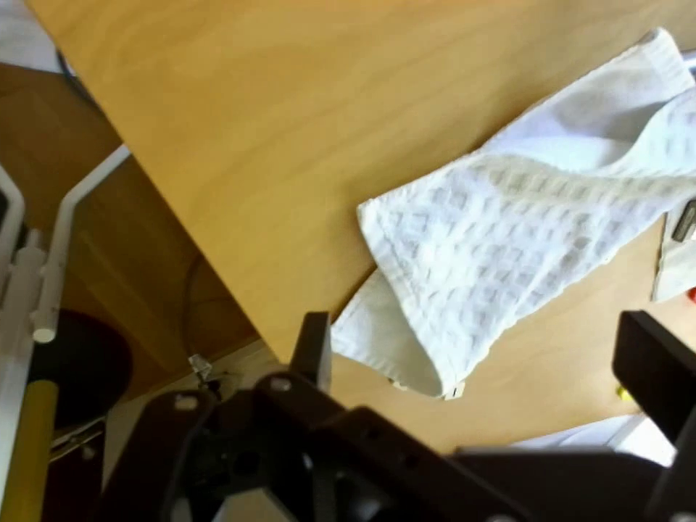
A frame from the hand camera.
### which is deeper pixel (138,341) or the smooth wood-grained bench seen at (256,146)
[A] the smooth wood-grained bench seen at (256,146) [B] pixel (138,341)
B

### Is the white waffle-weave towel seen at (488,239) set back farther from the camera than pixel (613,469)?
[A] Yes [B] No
A

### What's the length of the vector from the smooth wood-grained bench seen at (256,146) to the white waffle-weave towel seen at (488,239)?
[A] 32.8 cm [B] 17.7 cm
B

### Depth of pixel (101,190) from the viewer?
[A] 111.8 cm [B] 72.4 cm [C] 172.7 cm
A

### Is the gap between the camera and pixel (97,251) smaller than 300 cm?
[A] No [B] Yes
B

